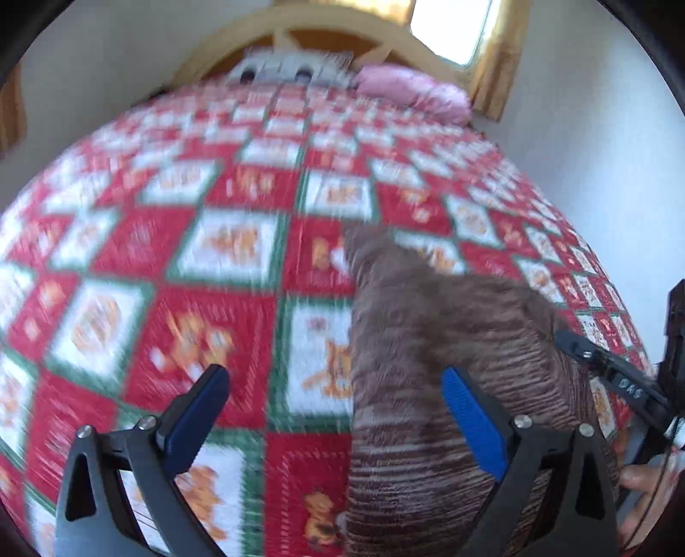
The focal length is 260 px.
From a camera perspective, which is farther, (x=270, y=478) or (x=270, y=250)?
(x=270, y=250)

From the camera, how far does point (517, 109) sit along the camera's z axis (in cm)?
115.2

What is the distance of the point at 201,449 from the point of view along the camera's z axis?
0.374 ft

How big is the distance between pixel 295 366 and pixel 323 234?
0.436 feet

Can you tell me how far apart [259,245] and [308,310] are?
78 mm

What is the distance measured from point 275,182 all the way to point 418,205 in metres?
0.18

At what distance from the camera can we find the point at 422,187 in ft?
1.18

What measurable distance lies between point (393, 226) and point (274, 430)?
0.23 metres

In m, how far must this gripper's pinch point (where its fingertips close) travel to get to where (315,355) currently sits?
0.04

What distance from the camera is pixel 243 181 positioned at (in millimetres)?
278

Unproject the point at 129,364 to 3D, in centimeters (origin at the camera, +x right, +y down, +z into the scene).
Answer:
(-13.9, 4.9, 13.2)

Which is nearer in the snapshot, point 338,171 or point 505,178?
point 338,171

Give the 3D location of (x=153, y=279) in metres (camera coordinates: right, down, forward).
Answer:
(-0.148, -0.011, 0.177)

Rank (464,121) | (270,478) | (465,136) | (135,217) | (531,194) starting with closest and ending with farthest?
(270,478), (135,217), (531,194), (465,136), (464,121)

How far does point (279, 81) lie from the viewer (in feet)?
2.98

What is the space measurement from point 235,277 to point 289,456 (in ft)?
0.44

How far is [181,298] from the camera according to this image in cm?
17.3

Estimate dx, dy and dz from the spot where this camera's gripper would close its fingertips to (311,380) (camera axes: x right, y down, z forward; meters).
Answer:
(-0.014, 0.020, 0.026)

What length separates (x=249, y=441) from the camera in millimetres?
124

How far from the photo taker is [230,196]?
0.26 m

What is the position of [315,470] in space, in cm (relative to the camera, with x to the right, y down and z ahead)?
(-1.0, 9.9, 12.1)

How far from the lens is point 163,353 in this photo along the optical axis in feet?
0.47

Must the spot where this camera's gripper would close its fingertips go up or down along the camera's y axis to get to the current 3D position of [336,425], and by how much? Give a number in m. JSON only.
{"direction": "down", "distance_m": 0.044}

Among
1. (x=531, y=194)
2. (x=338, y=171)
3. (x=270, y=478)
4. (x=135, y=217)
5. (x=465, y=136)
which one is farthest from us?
(x=465, y=136)

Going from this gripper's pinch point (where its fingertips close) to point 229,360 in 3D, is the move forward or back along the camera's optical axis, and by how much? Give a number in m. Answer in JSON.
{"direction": "forward", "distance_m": 0.022}

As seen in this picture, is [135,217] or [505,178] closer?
[135,217]

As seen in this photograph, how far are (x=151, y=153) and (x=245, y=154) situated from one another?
18.9 cm
